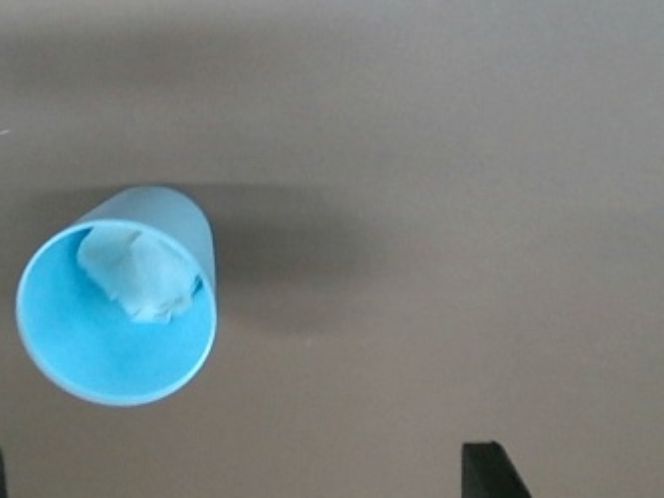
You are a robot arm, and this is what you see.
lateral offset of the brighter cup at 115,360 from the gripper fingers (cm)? left: 6.0
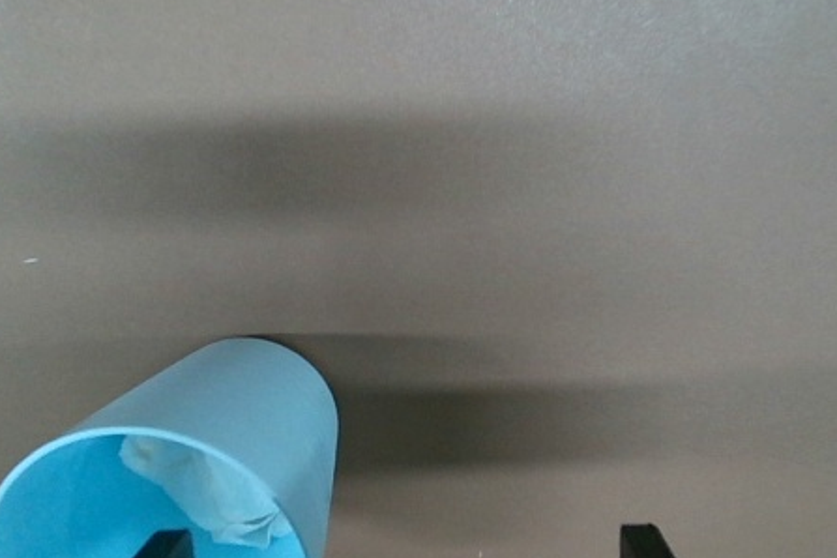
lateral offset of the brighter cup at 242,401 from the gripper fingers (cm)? left: 4.5
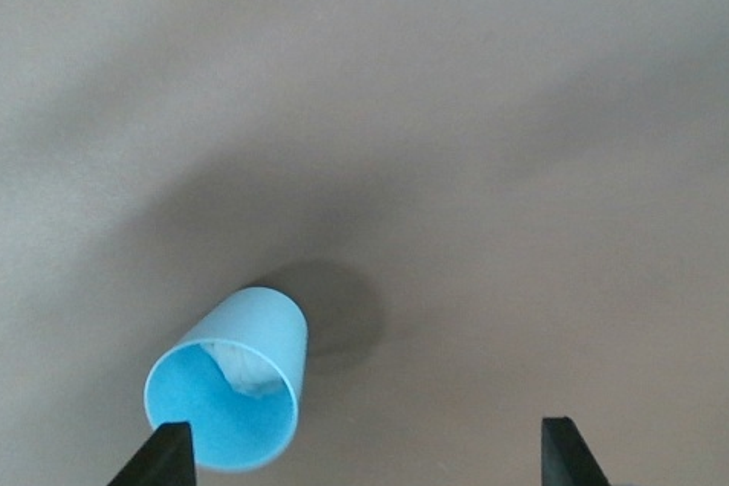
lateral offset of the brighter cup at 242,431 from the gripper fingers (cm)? left: 7.5
